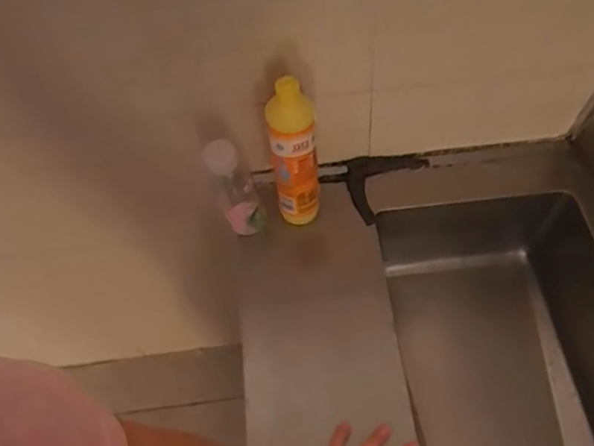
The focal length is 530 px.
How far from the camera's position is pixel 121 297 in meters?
1.163

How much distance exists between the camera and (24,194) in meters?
0.892

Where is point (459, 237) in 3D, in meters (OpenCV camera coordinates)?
(0.262, 0.023, 0.841)

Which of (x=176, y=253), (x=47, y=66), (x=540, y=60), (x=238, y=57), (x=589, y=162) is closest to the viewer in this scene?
(x=238, y=57)

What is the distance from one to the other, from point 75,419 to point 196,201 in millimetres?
636

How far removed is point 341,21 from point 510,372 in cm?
65.7

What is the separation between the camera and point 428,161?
2.534 ft

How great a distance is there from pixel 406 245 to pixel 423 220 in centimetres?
7.2

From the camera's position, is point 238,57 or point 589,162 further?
point 589,162

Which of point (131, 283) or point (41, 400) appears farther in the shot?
point (131, 283)

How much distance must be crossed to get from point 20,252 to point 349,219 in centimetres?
63.7

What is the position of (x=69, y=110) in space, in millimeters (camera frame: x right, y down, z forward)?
(-304, -151, 720)

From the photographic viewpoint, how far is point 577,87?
2.326ft

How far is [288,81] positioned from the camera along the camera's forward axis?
0.566 metres

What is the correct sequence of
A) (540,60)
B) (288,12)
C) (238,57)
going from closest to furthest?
(288,12)
(238,57)
(540,60)

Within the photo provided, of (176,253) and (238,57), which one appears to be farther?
(176,253)

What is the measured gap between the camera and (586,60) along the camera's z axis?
0.679m

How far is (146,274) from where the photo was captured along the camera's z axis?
1.107m

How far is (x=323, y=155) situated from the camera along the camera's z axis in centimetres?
79.4

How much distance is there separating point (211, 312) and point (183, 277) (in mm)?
138

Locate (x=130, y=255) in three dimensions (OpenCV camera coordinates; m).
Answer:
(-0.324, 0.063, 1.046)

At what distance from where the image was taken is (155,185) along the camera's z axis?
0.889m

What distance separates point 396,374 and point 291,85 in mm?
367
